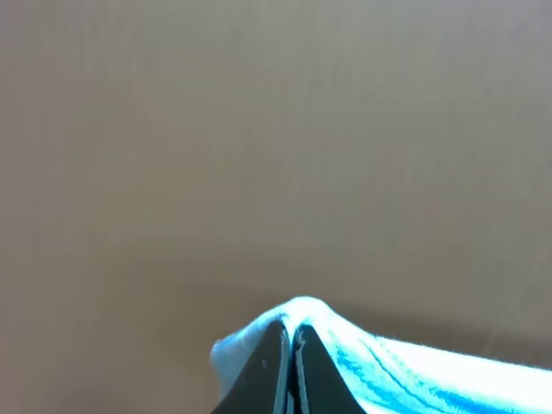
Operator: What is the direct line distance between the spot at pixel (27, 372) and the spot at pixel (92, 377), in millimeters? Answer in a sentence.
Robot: The actual distance between the spot at pixel (27, 372) and the spot at pixel (92, 377) is close to 85 millimeters.
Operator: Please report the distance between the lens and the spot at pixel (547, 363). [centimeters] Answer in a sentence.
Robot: The camera sees the spot at pixel (547, 363) at a depth of 44.9 centimeters.
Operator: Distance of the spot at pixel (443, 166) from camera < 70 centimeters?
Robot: Yes.
